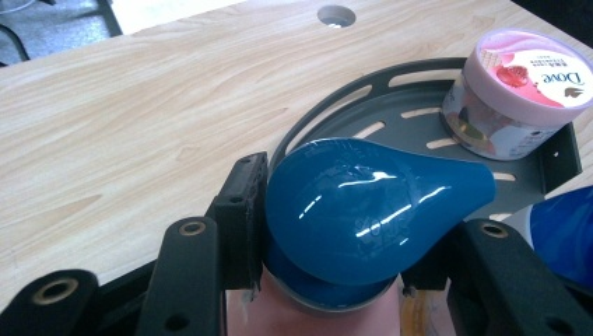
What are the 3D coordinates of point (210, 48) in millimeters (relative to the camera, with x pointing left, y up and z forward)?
(97, 135, 341)

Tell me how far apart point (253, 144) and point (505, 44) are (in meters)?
0.23

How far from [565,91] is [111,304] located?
302 mm

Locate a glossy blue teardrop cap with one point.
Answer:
(371, 206)

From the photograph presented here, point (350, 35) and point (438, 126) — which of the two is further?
point (350, 35)

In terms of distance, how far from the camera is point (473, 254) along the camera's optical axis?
6.4cm

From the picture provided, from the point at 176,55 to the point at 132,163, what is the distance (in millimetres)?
142

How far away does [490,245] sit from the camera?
0.07m

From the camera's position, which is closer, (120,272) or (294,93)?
(120,272)

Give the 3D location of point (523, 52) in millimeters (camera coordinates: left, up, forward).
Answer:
(-186, 95, 247)

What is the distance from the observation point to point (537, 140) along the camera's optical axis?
24.7 cm

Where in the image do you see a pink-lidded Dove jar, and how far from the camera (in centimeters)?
[522, 87], 22.5 centimeters

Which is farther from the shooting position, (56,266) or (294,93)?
(294,93)

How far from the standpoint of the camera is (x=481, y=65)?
23.7 cm

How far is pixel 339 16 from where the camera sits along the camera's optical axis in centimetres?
39.6

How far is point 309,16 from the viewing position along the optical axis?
0.39m

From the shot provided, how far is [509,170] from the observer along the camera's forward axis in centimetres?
27.0

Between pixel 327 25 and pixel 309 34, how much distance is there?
3.0 cm

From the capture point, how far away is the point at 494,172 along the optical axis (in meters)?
0.27
